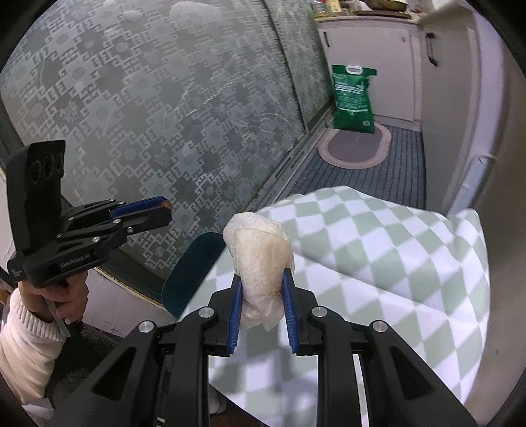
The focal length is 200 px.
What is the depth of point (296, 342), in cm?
6.6
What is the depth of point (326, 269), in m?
0.171
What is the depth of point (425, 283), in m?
0.120
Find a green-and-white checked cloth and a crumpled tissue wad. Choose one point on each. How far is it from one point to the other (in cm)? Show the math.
Green-and-white checked cloth: at (394, 263), depth ~ 14.1 cm
Crumpled tissue wad: at (257, 259), depth ~ 10.9 cm
Offset in the image plane ~ 11.5 cm
Depth offset = 14.1 - 10.9 = 3.2 cm
Total distance = sqrt(offset in the image plane**2 + depth offset**2) = sqrt(11.5**2 + 3.2**2) = 11.9 cm
